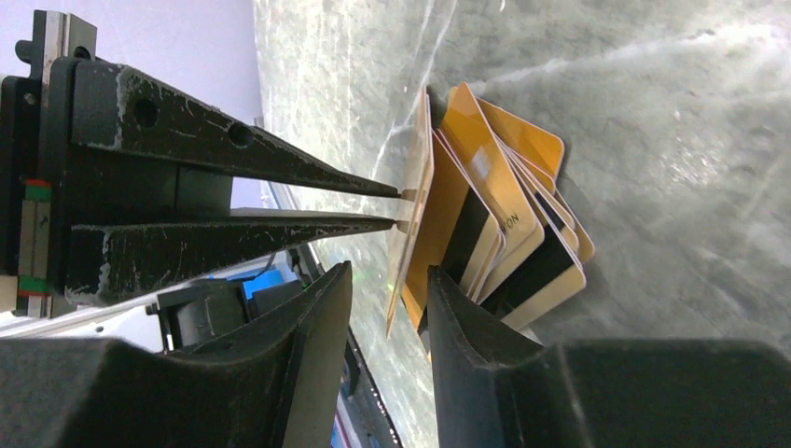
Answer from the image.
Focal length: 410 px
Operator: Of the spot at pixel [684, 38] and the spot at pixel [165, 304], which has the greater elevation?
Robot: The spot at pixel [165, 304]
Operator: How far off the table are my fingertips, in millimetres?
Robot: 34 mm
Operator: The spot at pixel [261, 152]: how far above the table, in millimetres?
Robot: 67 mm
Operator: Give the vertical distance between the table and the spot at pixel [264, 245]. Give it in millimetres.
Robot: 72 mm
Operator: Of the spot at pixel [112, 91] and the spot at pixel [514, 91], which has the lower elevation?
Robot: The spot at pixel [514, 91]
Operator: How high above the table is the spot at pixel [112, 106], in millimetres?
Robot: 103 mm
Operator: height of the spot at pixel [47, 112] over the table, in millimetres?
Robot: 117 mm
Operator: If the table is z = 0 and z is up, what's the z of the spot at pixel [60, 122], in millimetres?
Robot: 115 mm
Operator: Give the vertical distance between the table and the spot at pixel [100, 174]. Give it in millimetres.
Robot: 112 mm
